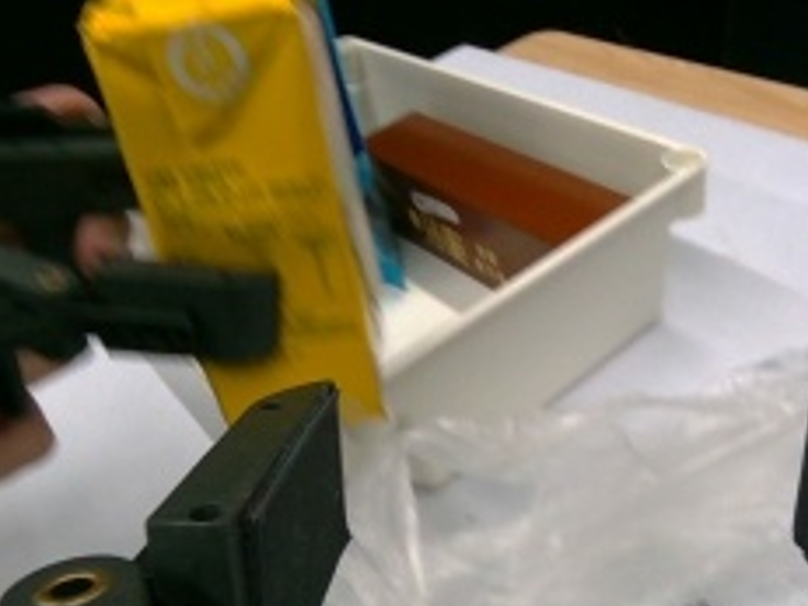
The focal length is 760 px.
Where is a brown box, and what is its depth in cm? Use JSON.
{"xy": [487, 204], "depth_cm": 37.1}
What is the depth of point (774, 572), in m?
0.259
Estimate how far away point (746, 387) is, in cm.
27.6
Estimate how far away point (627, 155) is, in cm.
35.3
